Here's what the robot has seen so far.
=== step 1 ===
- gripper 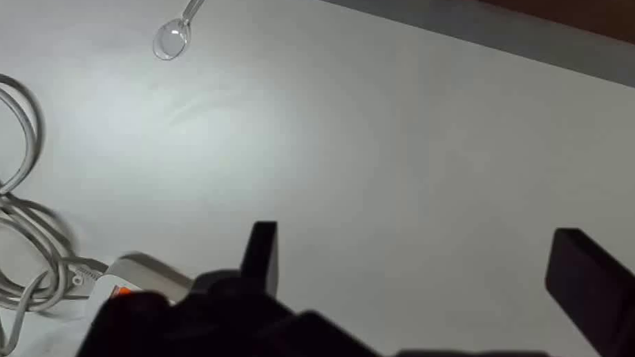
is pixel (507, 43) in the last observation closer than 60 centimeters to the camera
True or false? True.
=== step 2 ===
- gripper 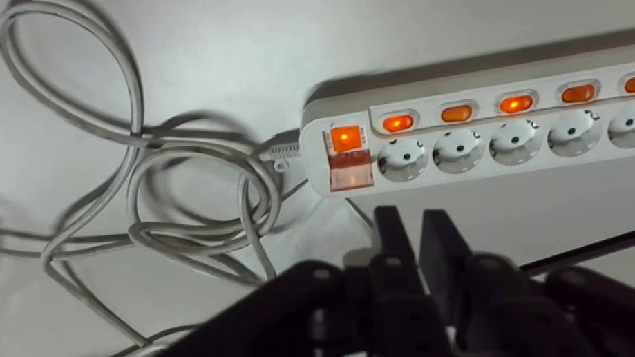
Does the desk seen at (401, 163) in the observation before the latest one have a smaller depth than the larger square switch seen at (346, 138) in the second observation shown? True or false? False.
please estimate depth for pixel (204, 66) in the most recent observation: 38.9 centimeters.
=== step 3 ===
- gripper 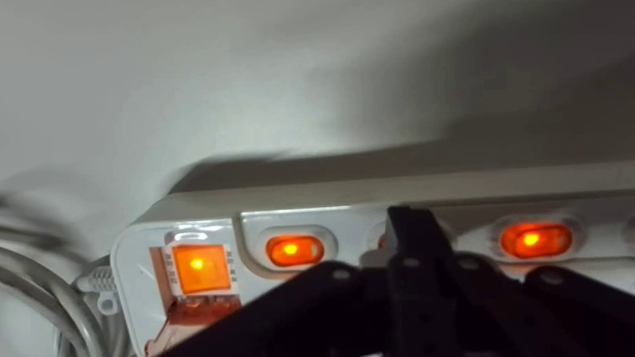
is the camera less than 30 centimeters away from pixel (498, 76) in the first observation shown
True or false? False.
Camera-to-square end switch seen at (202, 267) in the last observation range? 19.8 centimeters.
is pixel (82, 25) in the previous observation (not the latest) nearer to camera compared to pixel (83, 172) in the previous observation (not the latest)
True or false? True.
